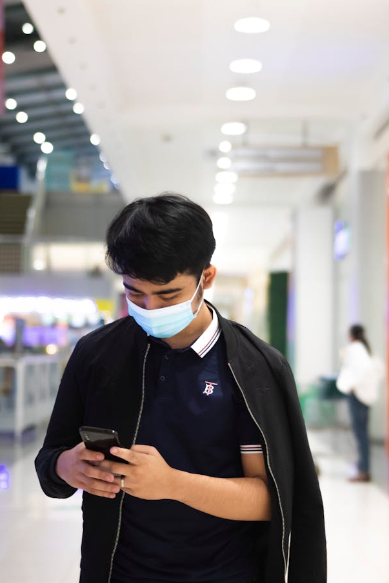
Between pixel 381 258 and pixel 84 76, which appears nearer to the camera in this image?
pixel 84 76

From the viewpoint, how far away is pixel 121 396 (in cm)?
164

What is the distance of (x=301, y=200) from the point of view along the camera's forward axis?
58.8 ft

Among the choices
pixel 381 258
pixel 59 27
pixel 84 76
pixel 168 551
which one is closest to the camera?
pixel 168 551

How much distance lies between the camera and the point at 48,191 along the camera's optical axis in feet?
90.6

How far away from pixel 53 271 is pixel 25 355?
1312 cm

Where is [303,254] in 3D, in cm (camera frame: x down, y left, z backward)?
(-67, -198, -1599)

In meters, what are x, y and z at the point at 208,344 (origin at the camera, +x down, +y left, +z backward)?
(0.10, -0.03, -1.68)

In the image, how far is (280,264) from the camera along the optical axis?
1016 inches

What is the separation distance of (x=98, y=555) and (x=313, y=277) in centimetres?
1462

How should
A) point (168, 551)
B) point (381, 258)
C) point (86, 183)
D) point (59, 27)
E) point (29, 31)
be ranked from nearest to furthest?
point (168, 551), point (59, 27), point (381, 258), point (29, 31), point (86, 183)

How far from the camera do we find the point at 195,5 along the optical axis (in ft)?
24.1

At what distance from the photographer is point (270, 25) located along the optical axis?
307 inches

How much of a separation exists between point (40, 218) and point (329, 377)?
18648 millimetres

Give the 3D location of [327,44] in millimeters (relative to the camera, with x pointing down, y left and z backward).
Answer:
(-2393, -1287, -8484)

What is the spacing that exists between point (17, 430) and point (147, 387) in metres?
9.80

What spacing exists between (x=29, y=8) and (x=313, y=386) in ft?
20.0

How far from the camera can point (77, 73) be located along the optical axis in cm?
935

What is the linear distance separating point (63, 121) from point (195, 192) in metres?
7.73

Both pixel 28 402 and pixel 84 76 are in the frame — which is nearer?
pixel 84 76

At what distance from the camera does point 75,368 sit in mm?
1739

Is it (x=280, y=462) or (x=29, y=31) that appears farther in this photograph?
(x=29, y=31)

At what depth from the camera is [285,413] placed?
170 cm
